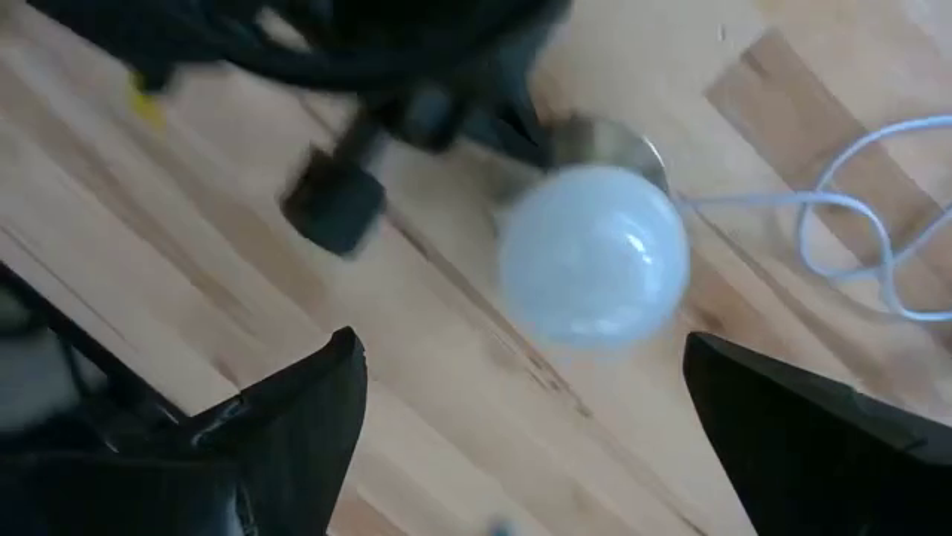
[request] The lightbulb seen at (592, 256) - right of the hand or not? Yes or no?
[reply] Yes.
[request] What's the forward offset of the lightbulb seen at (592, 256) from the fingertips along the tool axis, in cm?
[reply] 4.5 cm.
